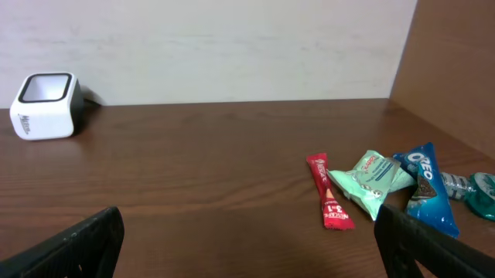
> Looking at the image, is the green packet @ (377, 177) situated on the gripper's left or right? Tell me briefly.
In this image, the green packet @ (377, 177) sits on the gripper's right.
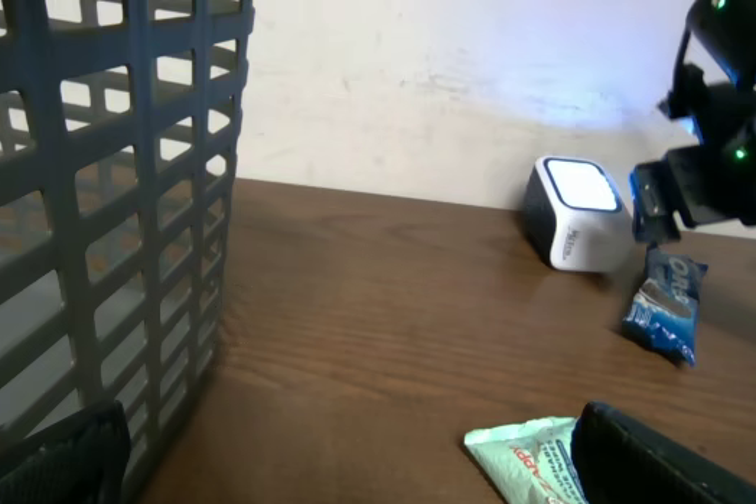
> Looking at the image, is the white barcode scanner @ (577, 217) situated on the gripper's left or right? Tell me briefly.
In this image, the white barcode scanner @ (577, 217) sits on the gripper's right.
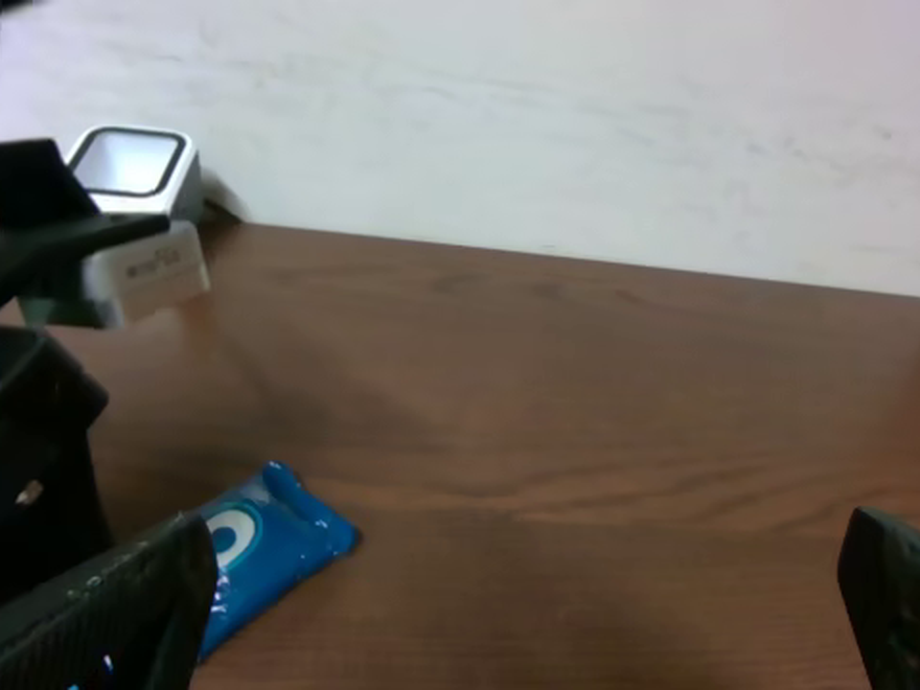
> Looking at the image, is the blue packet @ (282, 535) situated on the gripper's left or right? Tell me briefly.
In this image, the blue packet @ (282, 535) sits on the gripper's left.
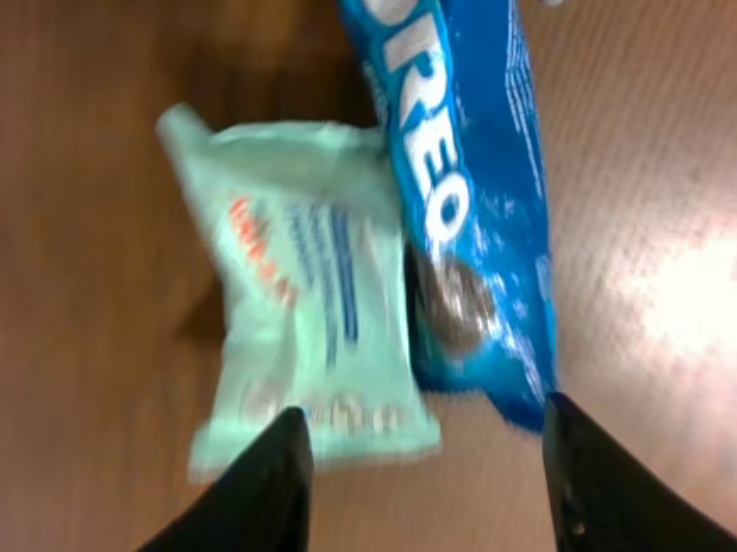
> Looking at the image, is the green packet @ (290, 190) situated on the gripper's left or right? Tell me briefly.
In this image, the green packet @ (290, 190) sits on the gripper's left.
